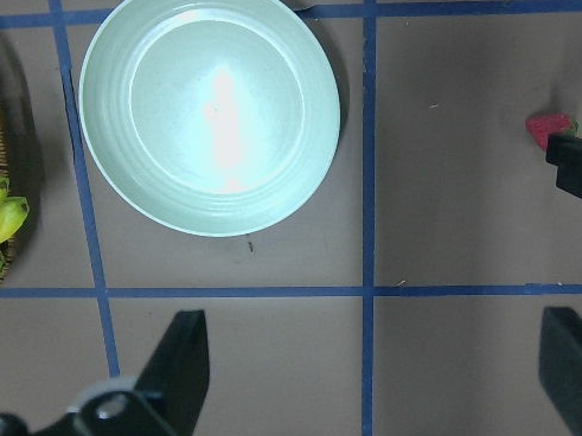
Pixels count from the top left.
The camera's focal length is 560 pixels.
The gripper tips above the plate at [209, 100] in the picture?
no
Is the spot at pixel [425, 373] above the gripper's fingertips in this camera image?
no
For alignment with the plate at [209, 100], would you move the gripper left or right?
left
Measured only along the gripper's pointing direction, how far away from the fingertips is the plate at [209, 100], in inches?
11.2
